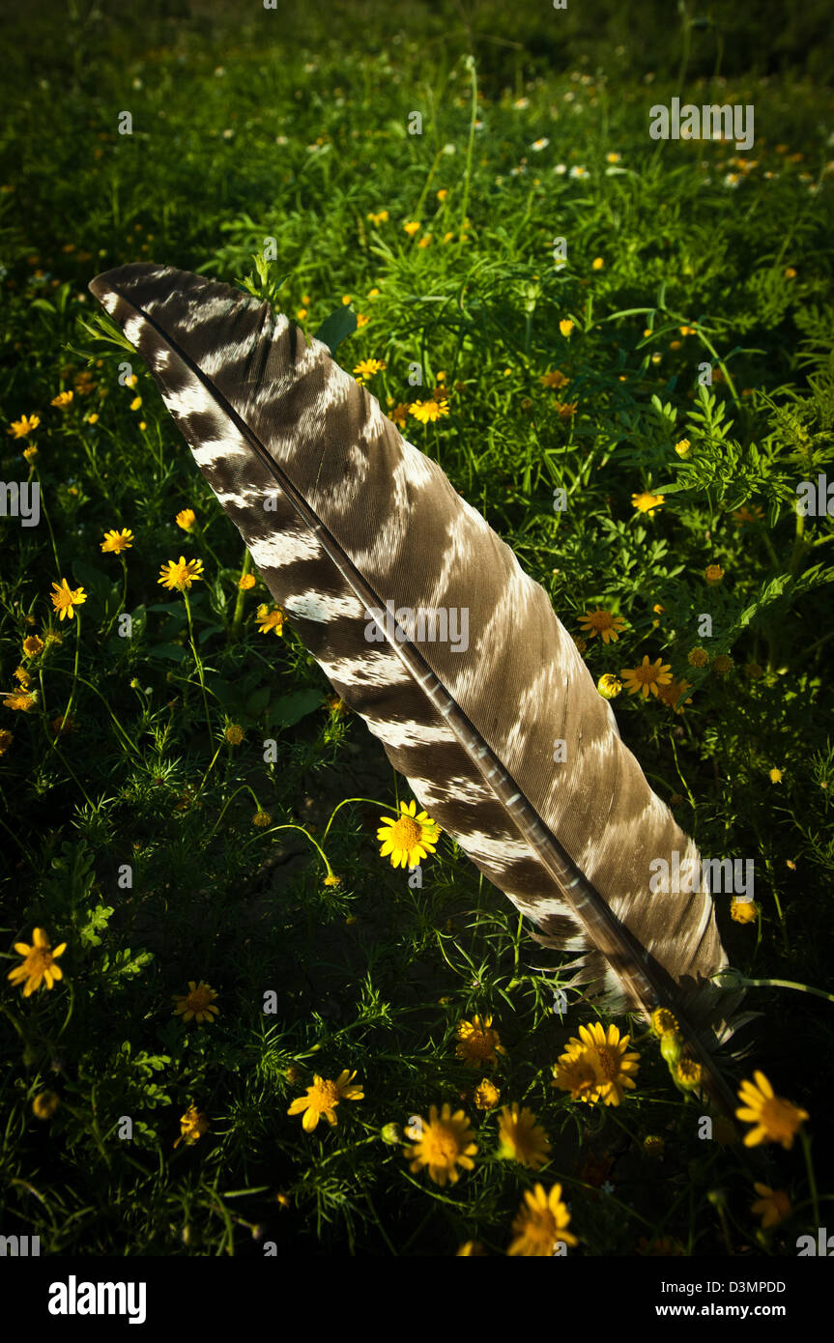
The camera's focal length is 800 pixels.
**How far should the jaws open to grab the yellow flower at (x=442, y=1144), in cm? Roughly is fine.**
About 2 cm, judging by the image.

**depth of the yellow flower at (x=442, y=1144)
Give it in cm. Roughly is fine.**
The yellow flower at (x=442, y=1144) sits about 19 cm away.

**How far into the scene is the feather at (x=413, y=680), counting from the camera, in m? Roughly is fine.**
It's roughly 0.22 m from the lens.

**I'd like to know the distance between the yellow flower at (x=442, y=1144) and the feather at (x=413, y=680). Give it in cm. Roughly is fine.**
About 12 cm.

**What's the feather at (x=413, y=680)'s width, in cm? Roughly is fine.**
6 cm wide.

